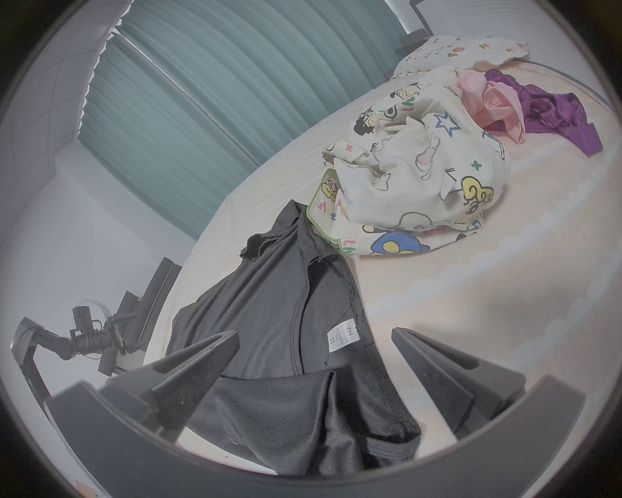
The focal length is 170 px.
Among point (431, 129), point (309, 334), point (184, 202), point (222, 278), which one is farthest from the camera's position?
point (184, 202)

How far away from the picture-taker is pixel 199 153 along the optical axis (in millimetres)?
1400

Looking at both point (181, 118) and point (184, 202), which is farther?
point (184, 202)

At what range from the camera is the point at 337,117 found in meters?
0.703

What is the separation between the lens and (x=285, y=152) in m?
0.860

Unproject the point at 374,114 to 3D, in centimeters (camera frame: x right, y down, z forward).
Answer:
(8.3, -17.6, 17.6)

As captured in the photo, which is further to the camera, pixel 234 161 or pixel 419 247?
pixel 234 161

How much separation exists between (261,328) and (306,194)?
0.269 m

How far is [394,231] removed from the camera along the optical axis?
0.426 ft

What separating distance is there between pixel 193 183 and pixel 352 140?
2.170 m

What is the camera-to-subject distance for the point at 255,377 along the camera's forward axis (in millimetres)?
159

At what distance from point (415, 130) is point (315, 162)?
0.360 meters

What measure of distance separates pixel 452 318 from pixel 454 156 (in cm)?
11.8

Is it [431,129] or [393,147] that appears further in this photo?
[393,147]

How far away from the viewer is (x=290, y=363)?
0.150 meters

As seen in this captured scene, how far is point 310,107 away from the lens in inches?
43.63

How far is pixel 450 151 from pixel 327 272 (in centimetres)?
16.1

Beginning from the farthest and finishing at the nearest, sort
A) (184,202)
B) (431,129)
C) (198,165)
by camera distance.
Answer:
1. (184,202)
2. (198,165)
3. (431,129)

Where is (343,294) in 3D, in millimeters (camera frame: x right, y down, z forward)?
(32, 44, 161)

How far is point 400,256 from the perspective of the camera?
5.89 inches

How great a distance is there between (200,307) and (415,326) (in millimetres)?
430

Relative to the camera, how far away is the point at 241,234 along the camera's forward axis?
1.495ft

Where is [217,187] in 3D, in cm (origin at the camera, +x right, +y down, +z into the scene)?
(-108.4, -72.0, 173.1)
